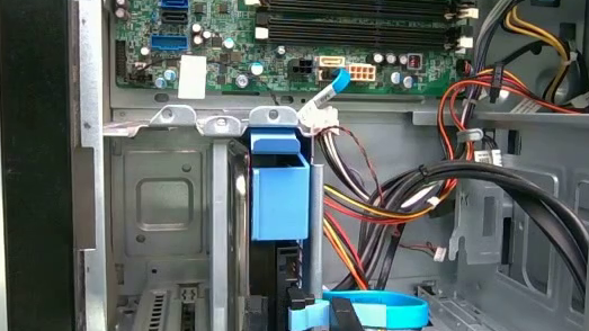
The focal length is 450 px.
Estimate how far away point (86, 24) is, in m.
0.13
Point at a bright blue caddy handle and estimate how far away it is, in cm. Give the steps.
Position in the image: (380, 307)
Edge pixels: (288, 311), (426, 308)
Size in the image = sqrt((426 - 288)**2 + (311 - 308)**2) = 138 px
Real size ~ 5.2 cm
Distance from the camera = focal length * real size / size in the image = 450 * 5.2 / 138 = 17.0 cm
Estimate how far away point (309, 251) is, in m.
0.17
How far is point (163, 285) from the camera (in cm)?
30.2
